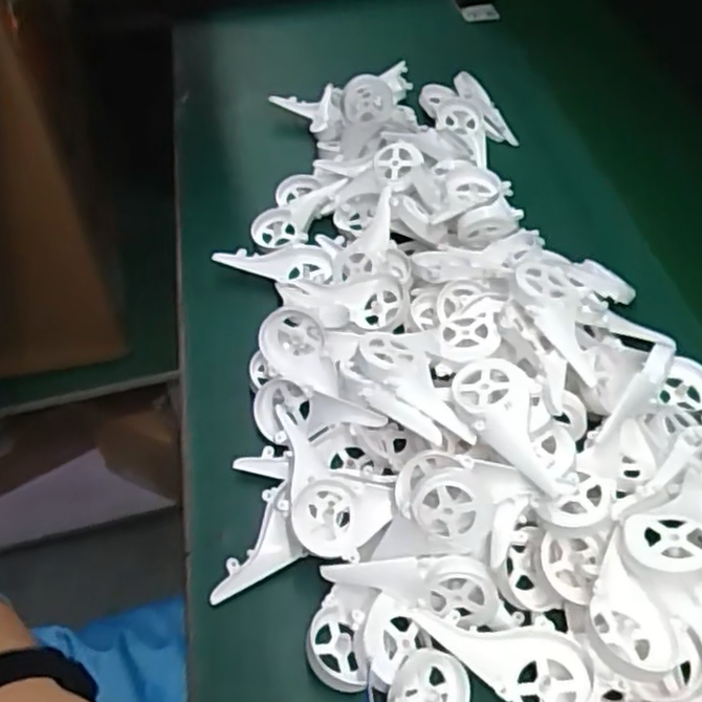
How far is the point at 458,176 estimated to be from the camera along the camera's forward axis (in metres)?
0.598

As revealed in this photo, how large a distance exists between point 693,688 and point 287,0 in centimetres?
86.6

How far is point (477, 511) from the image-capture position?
394 millimetres

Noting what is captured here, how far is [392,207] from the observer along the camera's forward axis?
567 mm

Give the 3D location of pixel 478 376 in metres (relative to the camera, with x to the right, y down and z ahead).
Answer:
(0.076, 0.015, 0.437)

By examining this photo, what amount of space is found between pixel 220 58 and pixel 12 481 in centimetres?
76.7

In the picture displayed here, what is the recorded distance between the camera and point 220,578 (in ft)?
1.416

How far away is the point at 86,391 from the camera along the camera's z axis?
0.834 m

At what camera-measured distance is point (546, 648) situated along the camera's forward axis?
1.277 feet

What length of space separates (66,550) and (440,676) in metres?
0.927

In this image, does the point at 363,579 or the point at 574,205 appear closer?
the point at 363,579

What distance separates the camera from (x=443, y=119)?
27.51 inches

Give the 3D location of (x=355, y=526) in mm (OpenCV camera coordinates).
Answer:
(3, 103, 433)

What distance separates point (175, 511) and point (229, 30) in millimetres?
739

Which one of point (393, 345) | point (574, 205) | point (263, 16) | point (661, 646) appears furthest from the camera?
point (263, 16)

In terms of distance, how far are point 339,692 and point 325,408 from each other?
16.3 cm

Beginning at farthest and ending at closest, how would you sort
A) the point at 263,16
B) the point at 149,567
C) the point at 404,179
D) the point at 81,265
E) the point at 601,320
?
the point at 149,567 → the point at 263,16 → the point at 81,265 → the point at 404,179 → the point at 601,320

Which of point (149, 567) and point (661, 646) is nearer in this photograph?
point (661, 646)

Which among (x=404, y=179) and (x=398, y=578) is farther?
(x=404, y=179)

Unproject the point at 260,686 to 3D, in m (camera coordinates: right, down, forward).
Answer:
(-0.050, 0.183, 0.400)

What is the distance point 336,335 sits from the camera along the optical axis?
509mm

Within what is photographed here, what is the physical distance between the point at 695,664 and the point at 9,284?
0.700m

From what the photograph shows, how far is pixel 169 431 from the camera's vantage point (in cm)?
100.8
